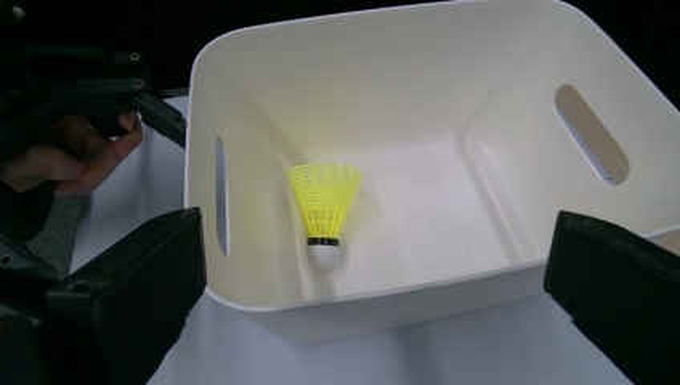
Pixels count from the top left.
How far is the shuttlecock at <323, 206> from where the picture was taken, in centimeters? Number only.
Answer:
28.1
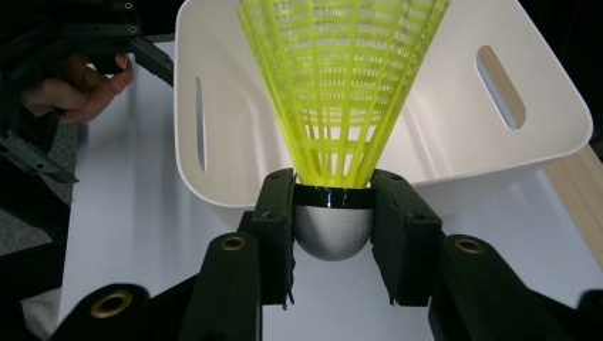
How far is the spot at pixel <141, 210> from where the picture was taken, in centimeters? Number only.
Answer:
31.3
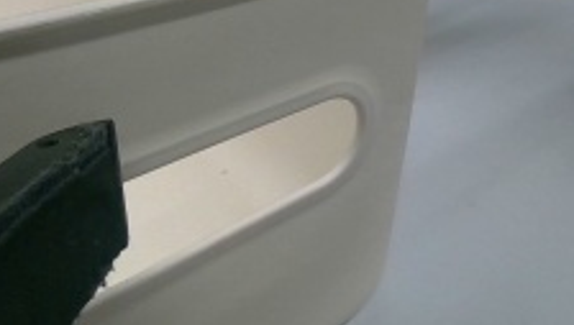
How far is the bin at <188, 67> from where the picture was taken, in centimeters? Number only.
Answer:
11.3
